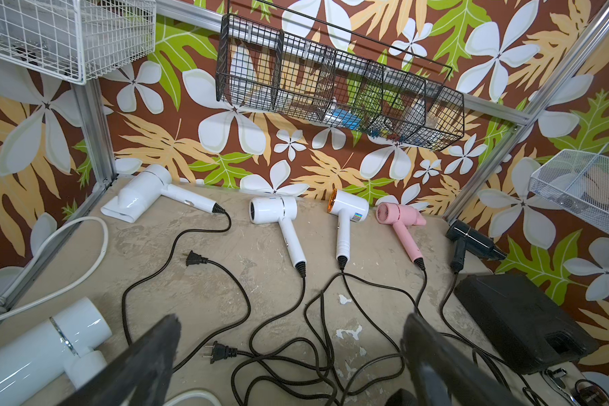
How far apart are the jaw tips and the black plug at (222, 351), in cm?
33.3cm, roughly.
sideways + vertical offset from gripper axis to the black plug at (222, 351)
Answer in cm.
Shift 11.1cm to the left and 27.3cm down.
